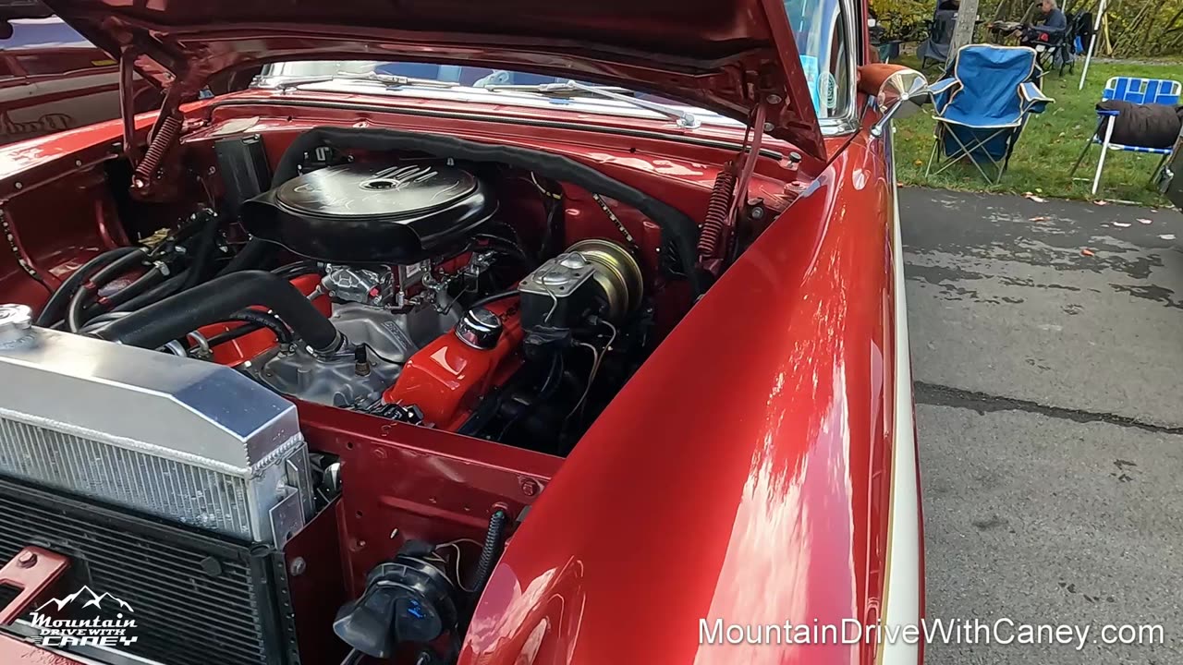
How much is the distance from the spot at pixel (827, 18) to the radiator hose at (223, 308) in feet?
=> Around 5.0 ft
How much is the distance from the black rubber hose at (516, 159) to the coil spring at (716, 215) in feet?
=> Around 1.4 ft
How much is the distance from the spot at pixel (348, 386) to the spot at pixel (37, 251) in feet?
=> Around 2.3 ft
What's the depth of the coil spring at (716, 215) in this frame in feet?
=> Around 6.2 ft
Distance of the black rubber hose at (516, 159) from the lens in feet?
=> Around 6.8 ft
